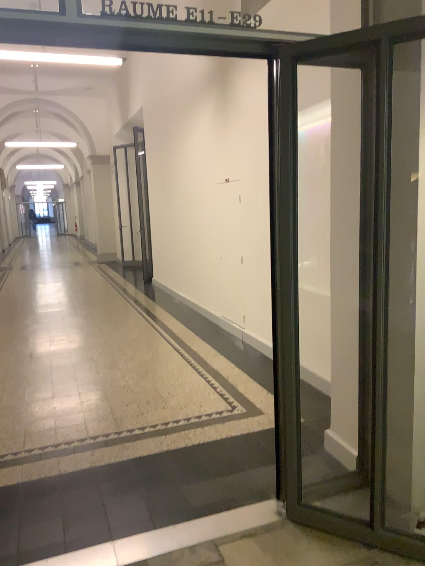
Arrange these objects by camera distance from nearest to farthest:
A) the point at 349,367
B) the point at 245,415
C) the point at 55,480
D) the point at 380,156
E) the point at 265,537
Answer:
the point at 380,156 < the point at 349,367 < the point at 265,537 < the point at 55,480 < the point at 245,415

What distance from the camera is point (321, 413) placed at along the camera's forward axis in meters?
2.99

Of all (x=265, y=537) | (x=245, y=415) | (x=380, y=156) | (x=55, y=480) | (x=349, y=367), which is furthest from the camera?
(x=245, y=415)

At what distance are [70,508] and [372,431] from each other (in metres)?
1.51

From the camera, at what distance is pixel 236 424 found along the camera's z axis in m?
3.20

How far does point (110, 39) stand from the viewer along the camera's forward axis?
5.86 ft

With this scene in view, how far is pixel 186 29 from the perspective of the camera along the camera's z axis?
185cm

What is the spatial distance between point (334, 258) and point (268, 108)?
0.70 meters

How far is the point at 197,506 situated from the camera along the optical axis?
2.32 meters

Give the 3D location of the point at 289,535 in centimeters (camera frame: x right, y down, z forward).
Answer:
(36, 118, 215)

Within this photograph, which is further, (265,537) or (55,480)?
(55,480)

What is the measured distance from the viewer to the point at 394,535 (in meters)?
2.04

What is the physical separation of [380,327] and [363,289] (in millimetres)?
171

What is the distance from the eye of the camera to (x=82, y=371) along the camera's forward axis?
4344mm

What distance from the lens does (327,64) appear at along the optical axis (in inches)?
79.9

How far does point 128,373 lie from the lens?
4.26m

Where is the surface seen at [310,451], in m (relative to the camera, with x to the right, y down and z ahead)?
(0.58, 1.02, 2.76)

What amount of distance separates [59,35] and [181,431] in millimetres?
2400

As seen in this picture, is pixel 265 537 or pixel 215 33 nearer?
pixel 215 33

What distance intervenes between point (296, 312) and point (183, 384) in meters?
2.07

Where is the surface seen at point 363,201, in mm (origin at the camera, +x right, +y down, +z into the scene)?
(596, -298, 1851)

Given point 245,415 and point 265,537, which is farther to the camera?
point 245,415

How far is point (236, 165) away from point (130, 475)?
10.7ft
